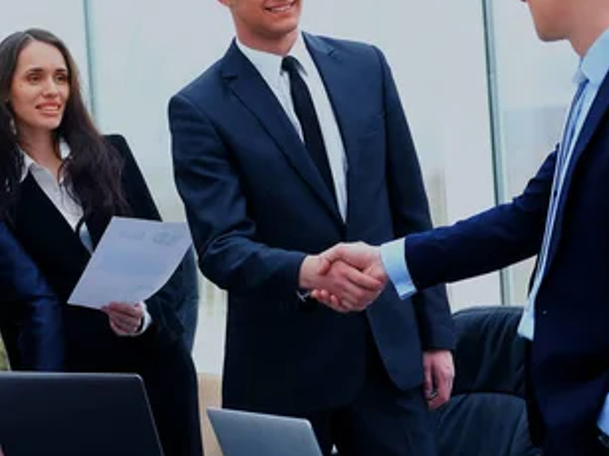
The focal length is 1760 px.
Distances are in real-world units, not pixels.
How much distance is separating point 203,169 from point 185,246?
0.17 m

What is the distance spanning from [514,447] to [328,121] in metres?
1.07

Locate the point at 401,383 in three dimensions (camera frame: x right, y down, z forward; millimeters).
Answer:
(189, 303, 3424)

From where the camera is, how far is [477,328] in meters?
4.36

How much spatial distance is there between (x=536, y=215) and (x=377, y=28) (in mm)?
4794

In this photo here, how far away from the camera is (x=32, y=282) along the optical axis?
404 centimetres

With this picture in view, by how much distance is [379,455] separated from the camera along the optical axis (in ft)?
11.2

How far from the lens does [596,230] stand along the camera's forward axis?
2.81m

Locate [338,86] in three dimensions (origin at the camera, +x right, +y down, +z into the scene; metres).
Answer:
(0.07, -0.29, 3.62)

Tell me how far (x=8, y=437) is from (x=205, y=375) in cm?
422

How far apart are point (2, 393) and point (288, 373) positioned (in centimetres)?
55

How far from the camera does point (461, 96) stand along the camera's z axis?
7676 mm

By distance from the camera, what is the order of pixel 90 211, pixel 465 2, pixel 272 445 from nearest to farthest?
pixel 272 445
pixel 90 211
pixel 465 2

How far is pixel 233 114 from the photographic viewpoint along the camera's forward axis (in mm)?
3598

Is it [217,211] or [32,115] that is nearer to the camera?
[217,211]

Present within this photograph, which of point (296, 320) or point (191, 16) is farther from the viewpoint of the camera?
point (191, 16)

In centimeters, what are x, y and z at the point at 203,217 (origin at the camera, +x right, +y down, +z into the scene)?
(-20, -2, 355)

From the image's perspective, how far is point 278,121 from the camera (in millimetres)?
3554

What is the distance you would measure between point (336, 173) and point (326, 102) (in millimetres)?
158

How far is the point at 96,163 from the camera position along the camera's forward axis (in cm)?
424

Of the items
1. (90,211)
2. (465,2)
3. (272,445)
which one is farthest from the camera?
(465,2)

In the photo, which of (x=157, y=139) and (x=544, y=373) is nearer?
(x=544, y=373)

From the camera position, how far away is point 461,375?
14.3 feet
